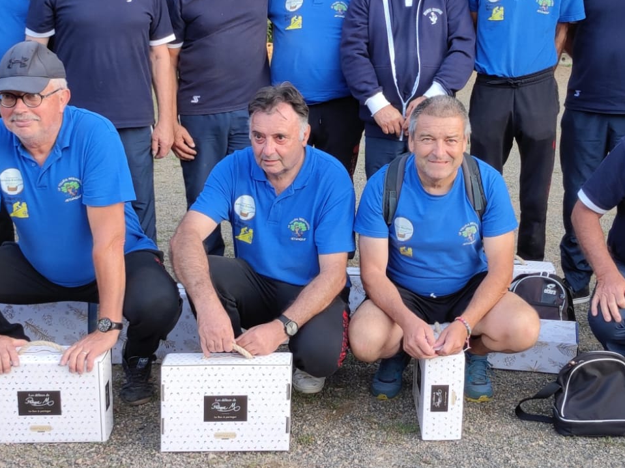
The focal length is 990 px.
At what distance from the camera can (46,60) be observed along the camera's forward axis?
395 cm

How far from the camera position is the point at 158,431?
405cm

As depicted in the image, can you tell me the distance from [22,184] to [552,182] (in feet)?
19.8

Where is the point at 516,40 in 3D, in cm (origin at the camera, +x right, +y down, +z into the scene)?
(106, -100, 500)

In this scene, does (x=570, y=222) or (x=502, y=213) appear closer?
(x=502, y=213)

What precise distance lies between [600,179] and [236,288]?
5.40ft

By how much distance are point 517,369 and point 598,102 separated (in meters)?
1.52

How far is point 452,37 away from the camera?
4998mm

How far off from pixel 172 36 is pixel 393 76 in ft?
3.77

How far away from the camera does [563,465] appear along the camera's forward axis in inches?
146

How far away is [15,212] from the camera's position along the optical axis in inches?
164

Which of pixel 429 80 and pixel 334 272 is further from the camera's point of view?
pixel 429 80

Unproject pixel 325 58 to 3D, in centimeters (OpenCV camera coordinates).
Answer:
(7, -93, 516)

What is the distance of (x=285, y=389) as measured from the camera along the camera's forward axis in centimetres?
379

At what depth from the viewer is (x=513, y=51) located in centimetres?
501

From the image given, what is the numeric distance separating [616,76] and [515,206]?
301cm

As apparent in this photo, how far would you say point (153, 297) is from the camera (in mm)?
4157

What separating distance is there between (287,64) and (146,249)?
1.38m

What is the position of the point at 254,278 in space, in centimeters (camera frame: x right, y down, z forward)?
(-25, 19, 432)

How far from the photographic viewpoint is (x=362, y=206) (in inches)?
163
